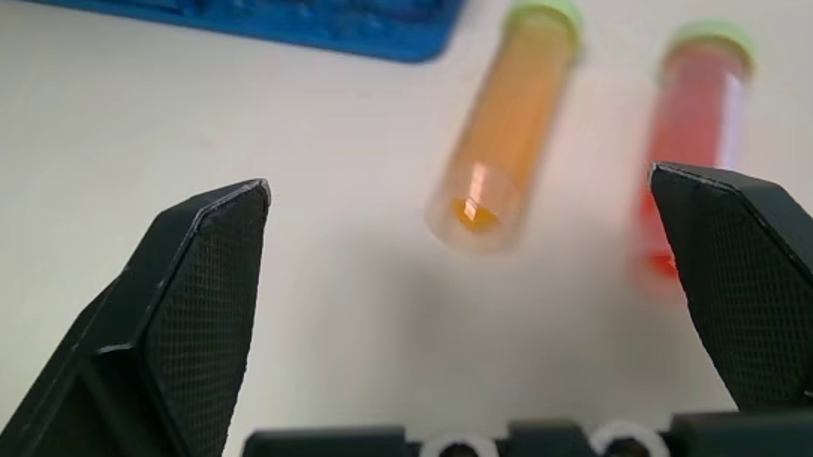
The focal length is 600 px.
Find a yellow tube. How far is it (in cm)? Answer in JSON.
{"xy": [475, 213], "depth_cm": 19.9}
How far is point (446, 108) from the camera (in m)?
0.244
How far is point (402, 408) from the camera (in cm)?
16.0
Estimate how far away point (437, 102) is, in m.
0.246
